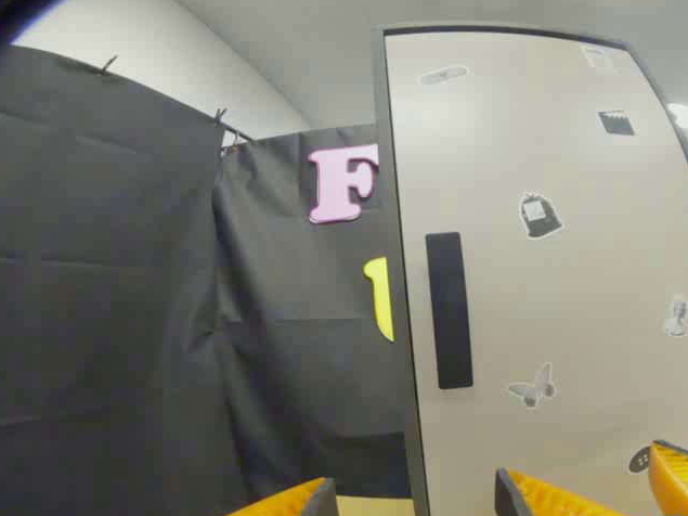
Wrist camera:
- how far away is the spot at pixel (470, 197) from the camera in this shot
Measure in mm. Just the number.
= 338
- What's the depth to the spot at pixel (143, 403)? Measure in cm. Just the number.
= 72.0
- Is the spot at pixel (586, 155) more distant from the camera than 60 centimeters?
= No.
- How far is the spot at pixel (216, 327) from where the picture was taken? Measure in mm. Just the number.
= 1035
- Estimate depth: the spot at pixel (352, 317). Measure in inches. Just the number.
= 39.6
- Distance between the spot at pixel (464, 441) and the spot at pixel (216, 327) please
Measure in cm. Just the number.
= 91.9
